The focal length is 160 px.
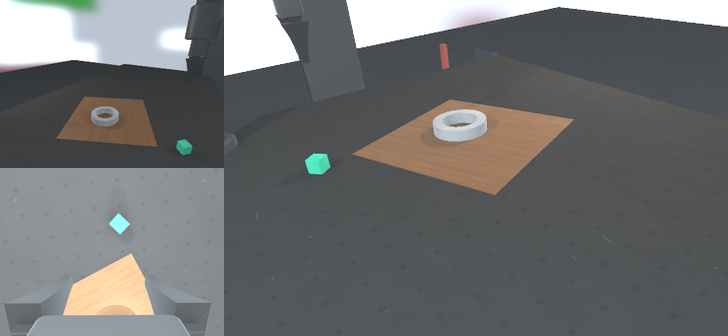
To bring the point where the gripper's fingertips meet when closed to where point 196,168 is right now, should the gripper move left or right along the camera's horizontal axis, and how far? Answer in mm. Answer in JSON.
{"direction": "right", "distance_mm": 171}

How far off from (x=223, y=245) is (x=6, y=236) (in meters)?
0.480

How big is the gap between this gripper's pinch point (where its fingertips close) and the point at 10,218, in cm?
28.9

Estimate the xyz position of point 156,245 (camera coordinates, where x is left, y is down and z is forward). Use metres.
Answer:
(-0.101, -0.015, 0.354)

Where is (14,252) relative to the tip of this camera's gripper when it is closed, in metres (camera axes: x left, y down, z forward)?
(0.209, -0.023, 0.204)

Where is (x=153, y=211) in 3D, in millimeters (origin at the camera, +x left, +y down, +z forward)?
(-88, -87, 331)

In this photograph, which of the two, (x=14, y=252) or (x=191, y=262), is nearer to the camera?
(x=14, y=252)

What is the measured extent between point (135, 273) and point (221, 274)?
0.701 ft

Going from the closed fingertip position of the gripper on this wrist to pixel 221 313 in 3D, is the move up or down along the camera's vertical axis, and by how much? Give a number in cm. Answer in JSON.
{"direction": "down", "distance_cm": 14.1}

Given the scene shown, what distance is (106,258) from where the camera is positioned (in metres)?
0.358

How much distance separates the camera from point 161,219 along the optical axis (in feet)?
1.107

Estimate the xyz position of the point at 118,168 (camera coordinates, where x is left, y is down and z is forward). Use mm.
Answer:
(-13, -161, 304)

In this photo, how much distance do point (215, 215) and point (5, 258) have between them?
46.7cm

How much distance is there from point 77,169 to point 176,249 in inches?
10.58

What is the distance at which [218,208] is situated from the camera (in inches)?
13.27

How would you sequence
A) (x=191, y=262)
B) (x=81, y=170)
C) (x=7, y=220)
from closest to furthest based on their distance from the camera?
(x=81, y=170) < (x=7, y=220) < (x=191, y=262)

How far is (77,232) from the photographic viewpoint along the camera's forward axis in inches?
13.24

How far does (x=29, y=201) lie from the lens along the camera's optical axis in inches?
12.31

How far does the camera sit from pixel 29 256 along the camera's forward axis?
347 millimetres

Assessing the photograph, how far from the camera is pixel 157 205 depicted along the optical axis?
0.328 metres

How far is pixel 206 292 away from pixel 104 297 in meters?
0.257

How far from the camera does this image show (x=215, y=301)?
0.409 m

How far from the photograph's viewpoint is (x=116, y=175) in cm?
30.7

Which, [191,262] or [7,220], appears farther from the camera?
[191,262]

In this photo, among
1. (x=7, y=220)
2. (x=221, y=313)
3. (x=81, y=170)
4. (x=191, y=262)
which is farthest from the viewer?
(x=221, y=313)

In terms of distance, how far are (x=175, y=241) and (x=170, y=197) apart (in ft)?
0.320
